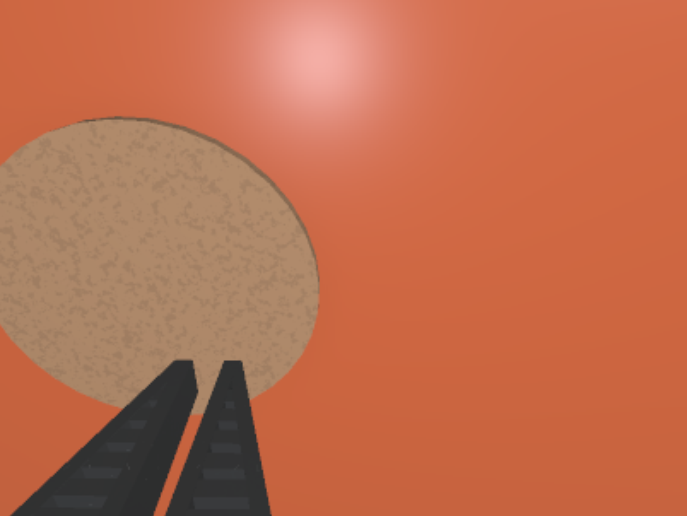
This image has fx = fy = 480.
> Can you tell if pixel 544,197 is closer to the camera than pixel 214,9?
A. No B. Yes
A
> Can you tell if pixel 373,443 is closer to the camera than the coaster at pixel 144,258?
A. Yes B. No
B
> Say how far pixel 373,443 is from pixel 183,267.
A. 9 centimeters B. 16 centimeters
A
> Find the depth of pixel 183,267.
A. 14 centimeters B. 5 centimeters C. 23 centimeters D. 8 centimeters
A
> Judging from the image, how far is the coaster at pixel 144,258 from pixel 23,142?
A. 2 centimeters B. 4 centimeters
B
> Please give distance of pixel 682,188 from pixel 21,93.
A. 18 centimeters B. 11 centimeters
A
